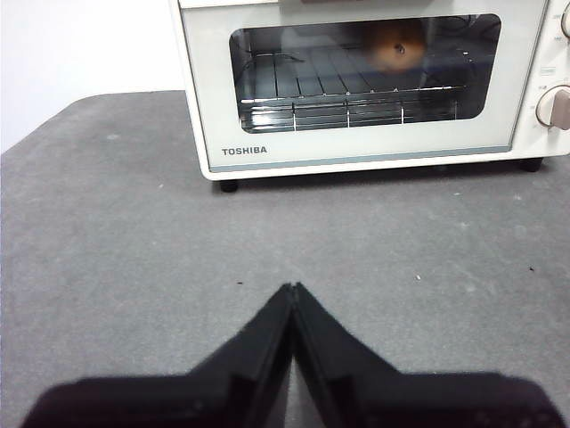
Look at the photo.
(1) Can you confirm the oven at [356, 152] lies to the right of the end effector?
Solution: yes
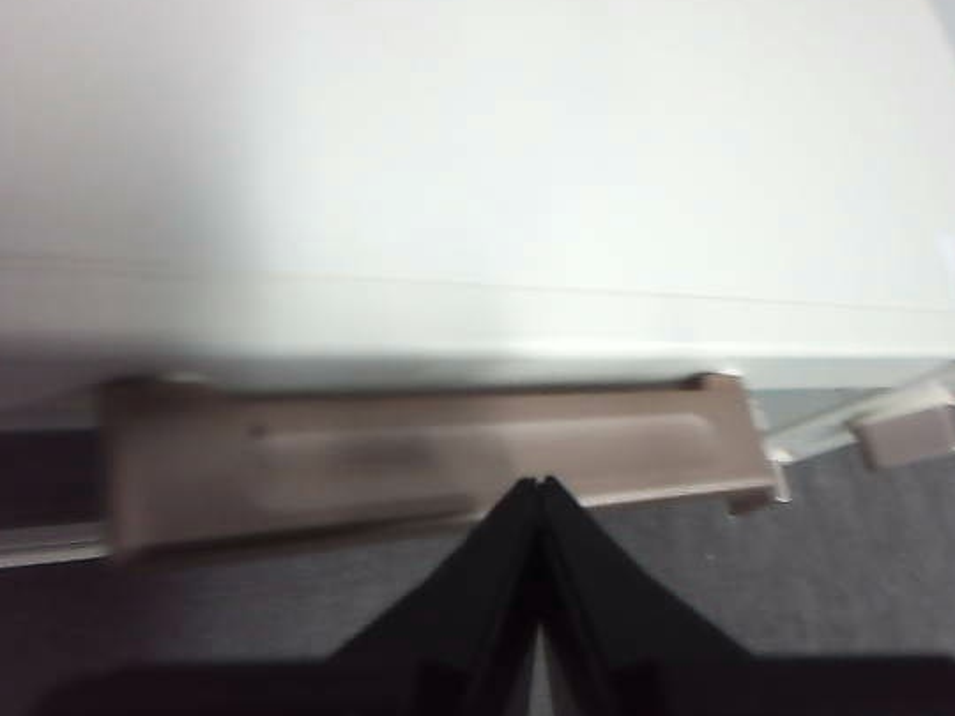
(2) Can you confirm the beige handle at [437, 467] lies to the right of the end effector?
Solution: no
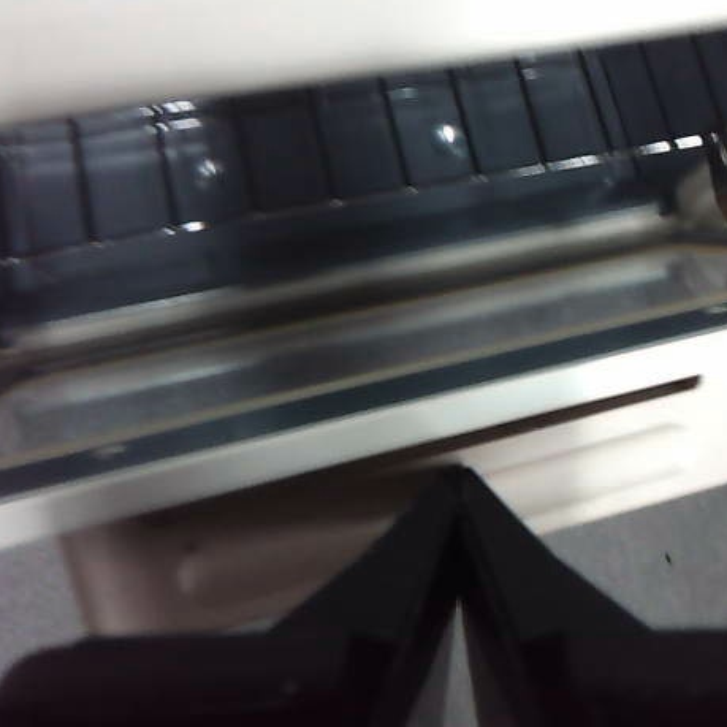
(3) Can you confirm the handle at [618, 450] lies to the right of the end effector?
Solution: yes
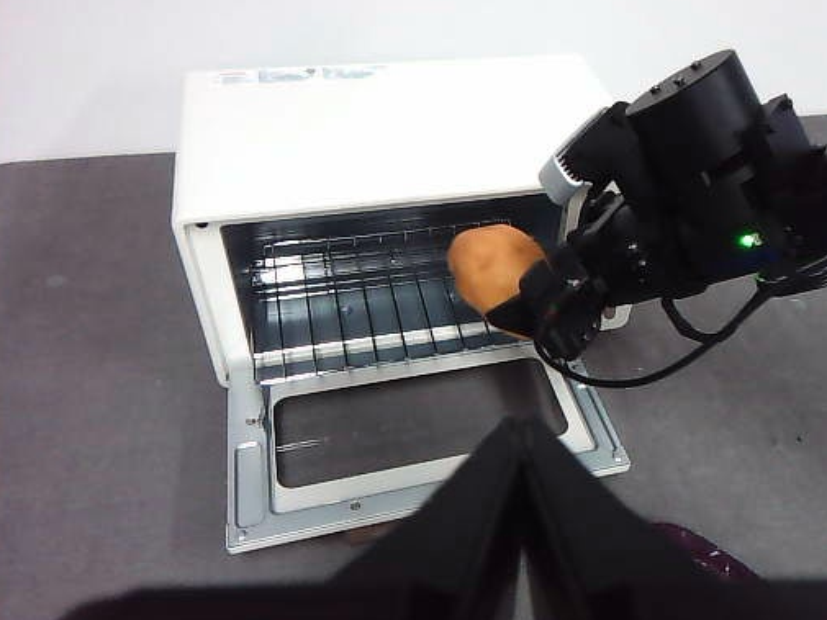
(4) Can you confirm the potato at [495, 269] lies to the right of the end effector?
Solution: no
